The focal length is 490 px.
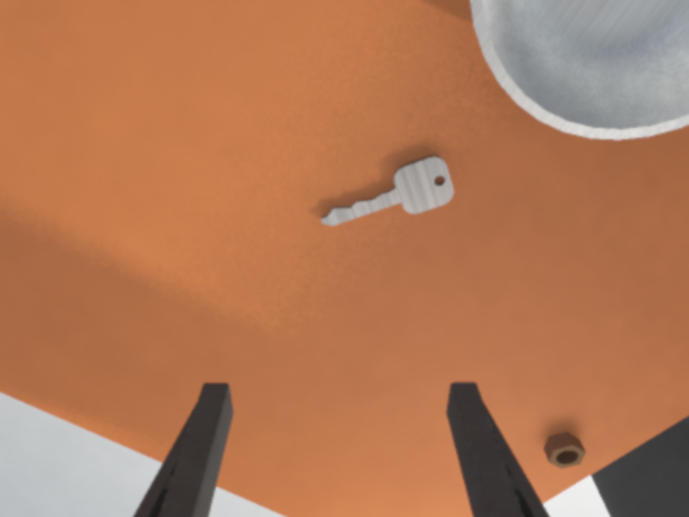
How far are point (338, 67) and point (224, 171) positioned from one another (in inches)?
2.19

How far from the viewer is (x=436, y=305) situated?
21.1cm

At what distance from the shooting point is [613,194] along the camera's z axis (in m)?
0.18

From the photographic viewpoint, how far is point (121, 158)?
17.9cm

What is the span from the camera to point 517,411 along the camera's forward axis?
0.24 m

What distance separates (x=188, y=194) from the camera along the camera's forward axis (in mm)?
186

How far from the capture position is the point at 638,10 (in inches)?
5.92

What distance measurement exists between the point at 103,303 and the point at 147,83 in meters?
0.10

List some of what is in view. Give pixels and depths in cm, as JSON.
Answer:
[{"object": "nut", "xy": [567, 455], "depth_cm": 25.4}, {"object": "key", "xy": [406, 191], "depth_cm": 18.2}]

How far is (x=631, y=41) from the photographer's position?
0.15 metres

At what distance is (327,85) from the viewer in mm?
166

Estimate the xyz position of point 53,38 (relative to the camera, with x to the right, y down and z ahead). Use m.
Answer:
(-0.095, -0.072, 0.158)

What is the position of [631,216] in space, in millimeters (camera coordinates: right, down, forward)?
(109, -16, 189)

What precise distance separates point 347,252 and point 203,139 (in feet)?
0.23

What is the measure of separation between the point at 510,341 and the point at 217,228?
13.6cm
